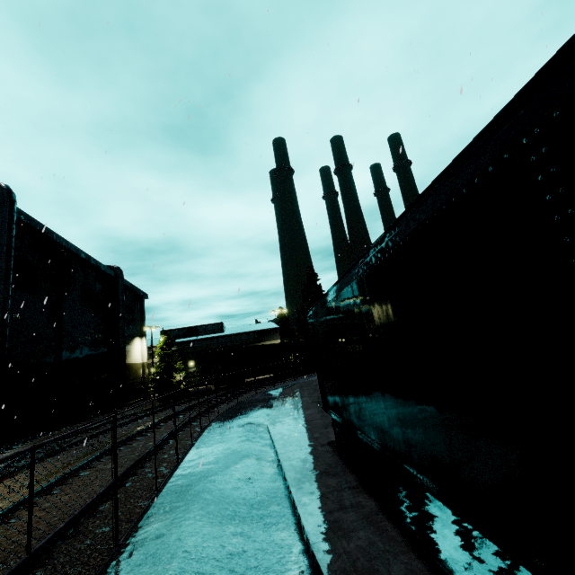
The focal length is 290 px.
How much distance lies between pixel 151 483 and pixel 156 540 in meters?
2.72

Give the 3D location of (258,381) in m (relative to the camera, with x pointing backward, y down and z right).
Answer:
(-34.75, 11.35, -3.53)

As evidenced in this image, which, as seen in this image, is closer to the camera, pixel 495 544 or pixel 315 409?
pixel 495 544

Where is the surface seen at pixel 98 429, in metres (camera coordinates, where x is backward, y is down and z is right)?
(-17.44, 8.64, -11.47)

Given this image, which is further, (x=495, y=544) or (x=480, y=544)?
(x=480, y=544)

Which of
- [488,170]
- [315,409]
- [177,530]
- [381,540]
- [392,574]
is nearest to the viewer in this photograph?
[488,170]

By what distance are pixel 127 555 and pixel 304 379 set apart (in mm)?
26620

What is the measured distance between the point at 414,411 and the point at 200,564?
3988mm

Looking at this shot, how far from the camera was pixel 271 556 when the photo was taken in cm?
452

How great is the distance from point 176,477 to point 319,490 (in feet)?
14.6

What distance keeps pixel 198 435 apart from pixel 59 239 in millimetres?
23014

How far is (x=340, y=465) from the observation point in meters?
6.38

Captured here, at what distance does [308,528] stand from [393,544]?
1.25 m

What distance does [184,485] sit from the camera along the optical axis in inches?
279

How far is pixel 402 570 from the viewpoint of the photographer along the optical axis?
10.7 ft

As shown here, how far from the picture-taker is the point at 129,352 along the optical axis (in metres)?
39.1

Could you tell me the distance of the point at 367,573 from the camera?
10.8ft

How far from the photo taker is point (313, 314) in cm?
794

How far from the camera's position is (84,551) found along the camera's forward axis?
184 inches

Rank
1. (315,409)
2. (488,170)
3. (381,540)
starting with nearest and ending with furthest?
1. (488,170)
2. (381,540)
3. (315,409)

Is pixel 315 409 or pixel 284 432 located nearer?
pixel 284 432

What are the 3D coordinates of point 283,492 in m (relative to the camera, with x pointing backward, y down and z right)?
(-6.58, 4.70, -0.09)

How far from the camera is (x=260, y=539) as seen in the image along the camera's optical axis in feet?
16.4
